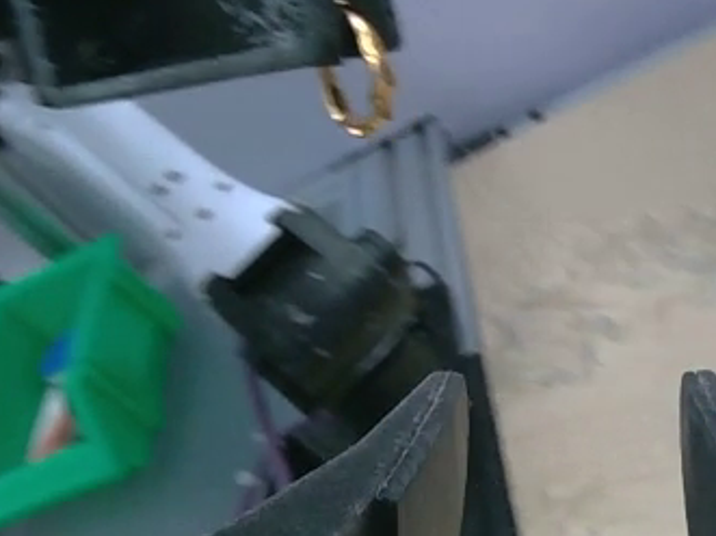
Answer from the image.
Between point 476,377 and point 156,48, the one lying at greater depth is point 476,377.
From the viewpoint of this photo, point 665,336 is 0.496 m away.
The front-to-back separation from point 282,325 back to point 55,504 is 0.241 m.
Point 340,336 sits 0.457 m from the camera.
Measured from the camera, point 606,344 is 0.515 m away.
